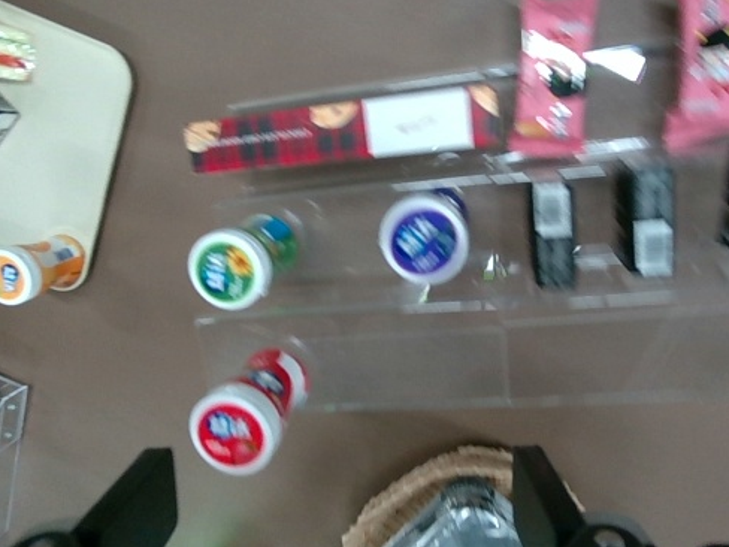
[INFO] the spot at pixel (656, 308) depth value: 515 millimeters
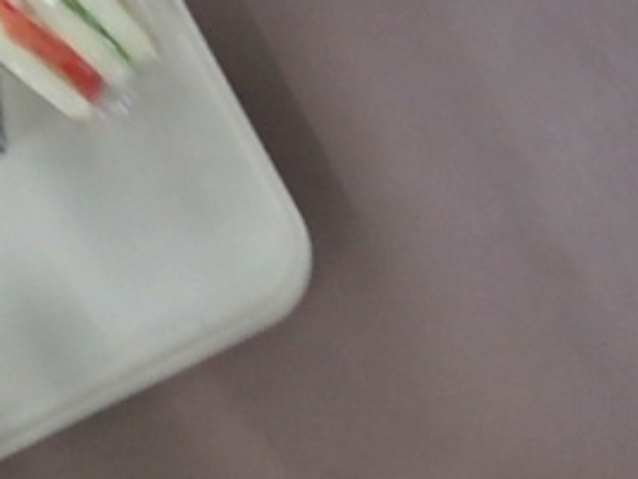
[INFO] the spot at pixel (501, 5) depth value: 372 millimeters
